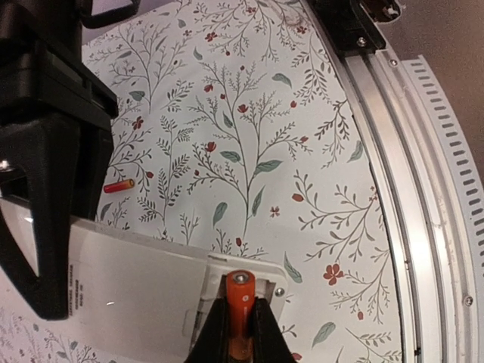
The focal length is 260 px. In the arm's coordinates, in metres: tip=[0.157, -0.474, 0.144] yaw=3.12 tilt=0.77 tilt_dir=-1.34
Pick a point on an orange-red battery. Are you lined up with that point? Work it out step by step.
Orange-red battery: pixel (239, 295)
Going straight down, the gripper lands at: (240, 311)
Offset right in the image: about 0.003 m
Offset up in the image: about 0.009 m
Image right, in the arm's axes = (cos(yaw), sin(yaw)) = (cos(3.12), sin(3.12)) = (-1.000, 0.022)
Image up, in the arm's axes = (-sin(yaw), cos(yaw)) = (-0.022, -1.000)
Move = offset right * image right + offset up * image up = 0.003 * (-1.000, 0.022) + 0.009 * (-0.022, -1.000) = (-0.003, -0.009) m
Target = tip + move = (0.157, -0.474) + (-0.003, -0.009) = (0.154, -0.483) m
Distance to move = sqrt((-0.003)^2 + (-0.009)^2) = 0.009 m
Lined up (within 0.02 m)? 0.009 < 0.02, so yes
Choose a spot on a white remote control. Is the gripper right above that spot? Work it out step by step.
White remote control: pixel (128, 295)
Going straight down, the gripper lands at: (240, 311)
Offset right in the image: about -0.038 m
Offset up in the image: about 0.005 m
Image right, in the arm's axes = (cos(yaw), sin(yaw)) = (cos(3.12), sin(3.12)) = (-1.000, 0.022)
Image up, in the arm's axes = (-sin(yaw), cos(yaw)) = (-0.022, -1.000)
Move = offset right * image right + offset up * image up = -0.038 * (-1.000, 0.022) + 0.005 * (-0.022, -1.000) = (0.038, -0.006) m
Target = tip + move = (0.157, -0.474) + (0.038, -0.006) = (0.195, -0.480) m
Distance to move = sqrt(0.038^2 + (-0.006)^2) = 0.038 m
Lined up (within 0.02 m)? 0.038 >= 0.02, so no
